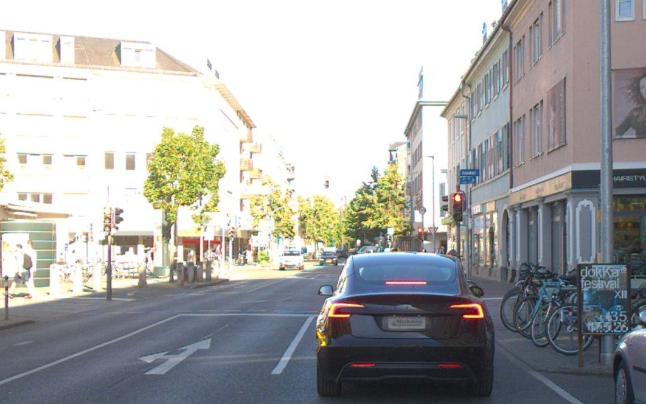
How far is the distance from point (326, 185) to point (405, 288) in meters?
59.4

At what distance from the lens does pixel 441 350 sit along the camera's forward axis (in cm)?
933

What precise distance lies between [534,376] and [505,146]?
3525 centimetres

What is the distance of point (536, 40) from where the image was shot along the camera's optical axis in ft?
125

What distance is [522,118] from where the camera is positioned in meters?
40.6

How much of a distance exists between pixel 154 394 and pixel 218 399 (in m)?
0.80

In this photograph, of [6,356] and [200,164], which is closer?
[6,356]

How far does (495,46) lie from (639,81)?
17577mm

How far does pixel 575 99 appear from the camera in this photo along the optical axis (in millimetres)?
31100

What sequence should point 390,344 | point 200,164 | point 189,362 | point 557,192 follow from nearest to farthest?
point 390,344 < point 189,362 < point 557,192 < point 200,164

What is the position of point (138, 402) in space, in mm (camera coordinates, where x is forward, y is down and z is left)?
(9938, 1917, 1850)

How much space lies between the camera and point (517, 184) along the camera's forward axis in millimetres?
42068

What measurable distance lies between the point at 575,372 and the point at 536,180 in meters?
25.8

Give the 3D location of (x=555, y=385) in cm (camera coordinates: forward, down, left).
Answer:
(1078, 195, -260)

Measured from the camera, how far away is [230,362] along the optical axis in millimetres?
13317

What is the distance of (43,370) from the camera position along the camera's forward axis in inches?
519

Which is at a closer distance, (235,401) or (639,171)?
(235,401)

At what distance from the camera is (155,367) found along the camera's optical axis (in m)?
12.8

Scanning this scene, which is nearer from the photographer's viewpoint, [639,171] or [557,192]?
[639,171]

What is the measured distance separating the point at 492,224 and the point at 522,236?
8.85 m

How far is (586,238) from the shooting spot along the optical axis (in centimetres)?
3065

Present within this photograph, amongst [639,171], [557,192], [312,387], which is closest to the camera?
[312,387]

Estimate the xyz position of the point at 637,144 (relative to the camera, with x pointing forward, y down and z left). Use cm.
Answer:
(3029, -172, -987)
